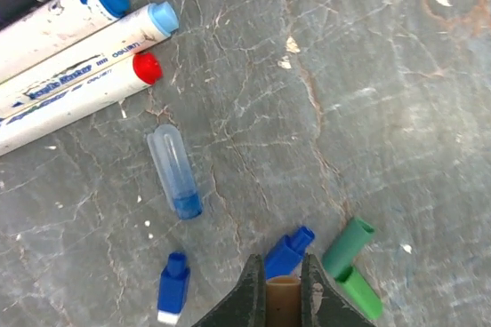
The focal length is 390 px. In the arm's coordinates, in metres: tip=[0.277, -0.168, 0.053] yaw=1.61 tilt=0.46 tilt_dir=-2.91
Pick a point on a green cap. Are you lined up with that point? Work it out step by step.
Green cap: at (352, 282)
Spot straight below the gripper: (295, 214)
Offset right in the picture ≈ 0.029 m
Offset up in the picture ≈ -0.032 m
Picture right, in the arm's axes = (cos(yaw), sin(yaw)) = (cos(1.61), sin(1.61)) = (-0.039, 0.999)
Picture up, in the arm's axes = (-sin(yaw), cos(yaw)) = (-0.999, -0.039)
Move = offset right · picture right + offset up · picture up = 0.029 · (-0.039, 0.999) + (-0.032) · (-0.999, -0.039) = (0.031, 0.030) m
Target = tip + move = (0.277, -0.168) + (0.031, 0.030) = (0.308, -0.138) m
Length of the move = √(0.031² + 0.030²) = 0.043 m
Lined up (within 0.02 m)? 0.043 ≥ 0.02, so no
